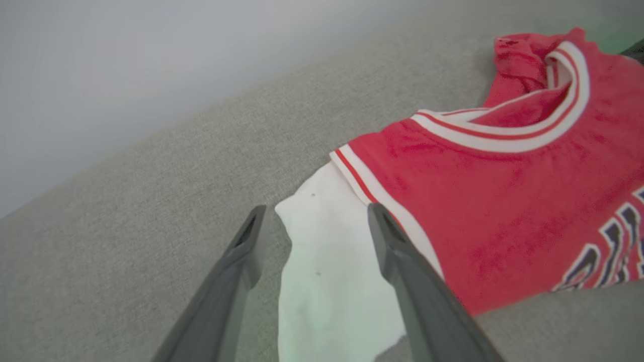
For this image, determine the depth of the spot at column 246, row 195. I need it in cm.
roughly 21.7 cm
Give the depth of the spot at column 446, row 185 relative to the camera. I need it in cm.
roughly 19.7 cm
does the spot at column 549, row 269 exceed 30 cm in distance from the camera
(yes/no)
no
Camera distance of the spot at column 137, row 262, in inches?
roughly 8.0 in
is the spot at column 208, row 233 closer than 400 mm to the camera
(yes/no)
yes
